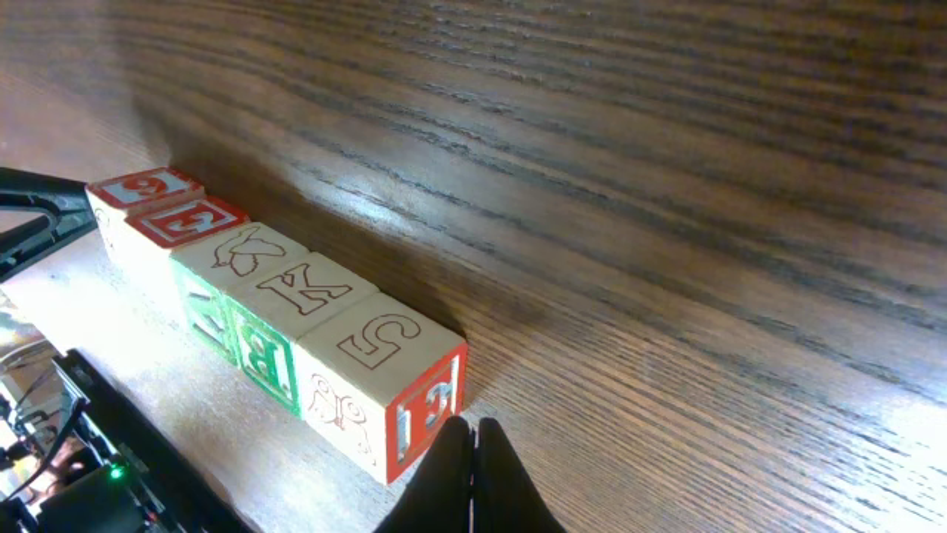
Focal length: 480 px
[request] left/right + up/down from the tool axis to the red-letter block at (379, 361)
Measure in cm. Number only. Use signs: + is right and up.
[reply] (-2.1, +0.4)
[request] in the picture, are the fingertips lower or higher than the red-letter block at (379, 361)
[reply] lower
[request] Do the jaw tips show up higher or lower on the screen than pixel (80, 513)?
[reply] higher
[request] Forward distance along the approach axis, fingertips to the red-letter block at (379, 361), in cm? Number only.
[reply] 2.0
